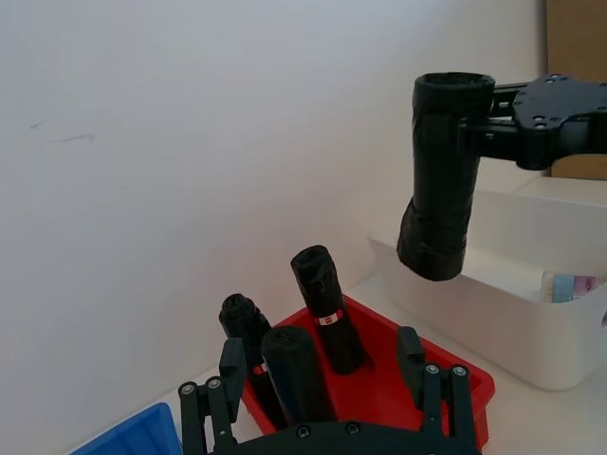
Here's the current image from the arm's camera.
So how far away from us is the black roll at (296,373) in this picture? 27.6 centimeters.
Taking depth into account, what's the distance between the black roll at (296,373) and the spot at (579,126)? 23.7 centimeters.
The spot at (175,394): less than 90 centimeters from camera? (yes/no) Yes.
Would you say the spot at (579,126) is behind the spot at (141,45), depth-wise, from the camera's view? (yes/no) No.
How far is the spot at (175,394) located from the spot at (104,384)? 9.2 centimeters.
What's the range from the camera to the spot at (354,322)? 46.8 centimeters.
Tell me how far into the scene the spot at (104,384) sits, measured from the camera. 47.2 centimeters.
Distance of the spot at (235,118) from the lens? 49.4 centimeters.
